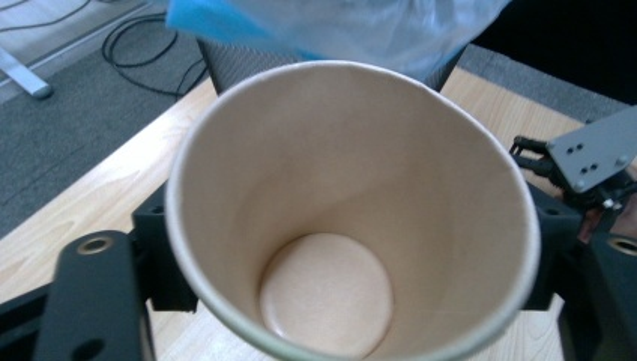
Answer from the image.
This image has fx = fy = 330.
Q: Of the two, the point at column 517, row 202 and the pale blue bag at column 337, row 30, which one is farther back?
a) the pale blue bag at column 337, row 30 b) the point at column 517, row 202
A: a
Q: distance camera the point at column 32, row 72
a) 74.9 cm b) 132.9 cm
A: b
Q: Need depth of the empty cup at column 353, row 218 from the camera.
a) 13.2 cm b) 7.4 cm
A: a
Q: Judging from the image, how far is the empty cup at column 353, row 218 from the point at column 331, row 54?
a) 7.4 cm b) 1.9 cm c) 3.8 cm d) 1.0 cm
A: a
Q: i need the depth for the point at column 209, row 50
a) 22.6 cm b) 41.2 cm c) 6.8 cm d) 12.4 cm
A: a
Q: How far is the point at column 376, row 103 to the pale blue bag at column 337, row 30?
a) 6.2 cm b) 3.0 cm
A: a
